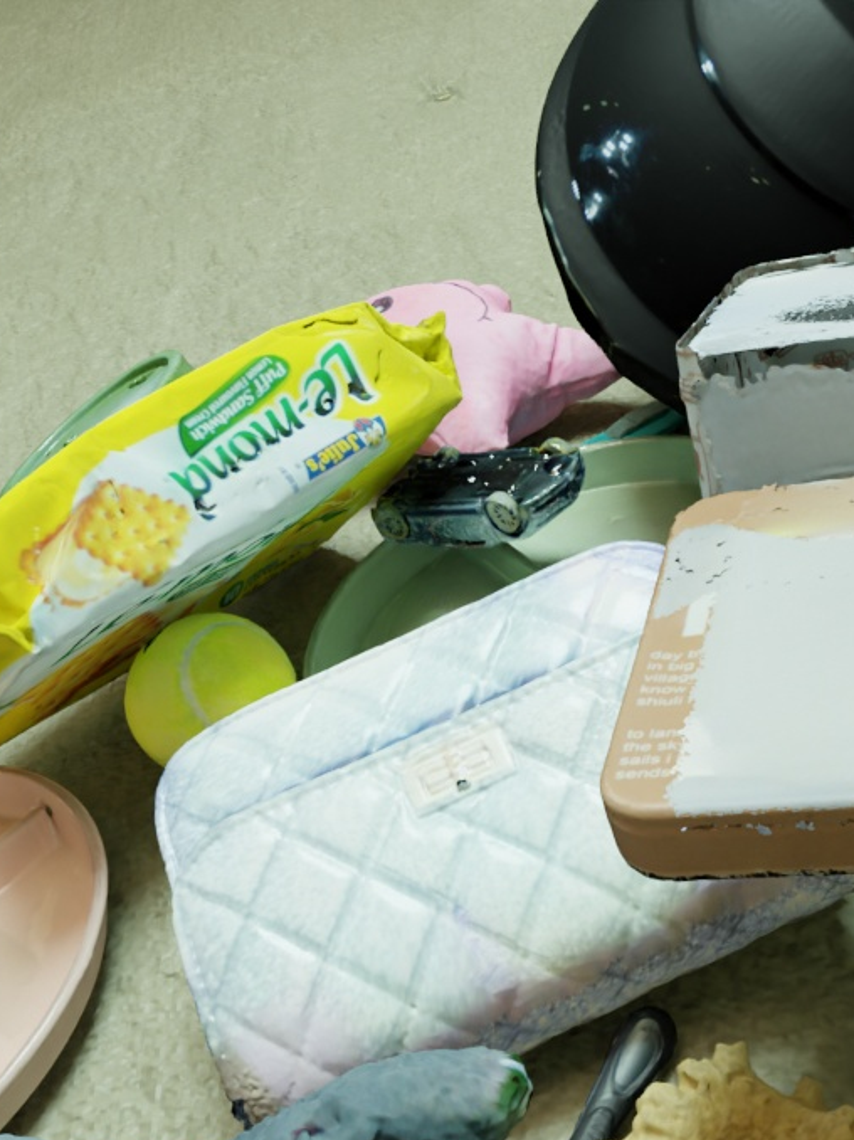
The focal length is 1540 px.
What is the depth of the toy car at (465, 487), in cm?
64.2
